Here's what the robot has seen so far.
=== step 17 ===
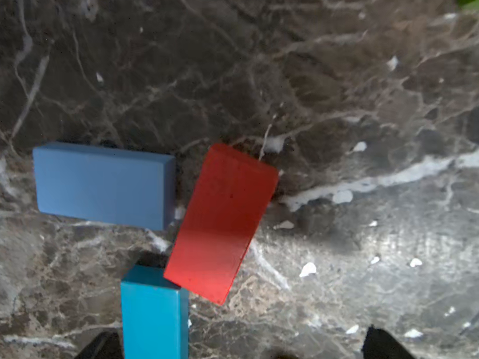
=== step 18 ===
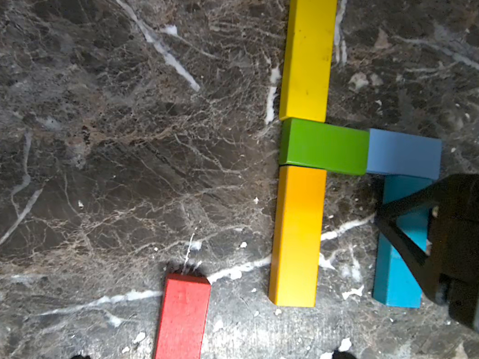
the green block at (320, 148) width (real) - 3.0 centimetres
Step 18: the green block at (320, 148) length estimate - 6.5 centimetres
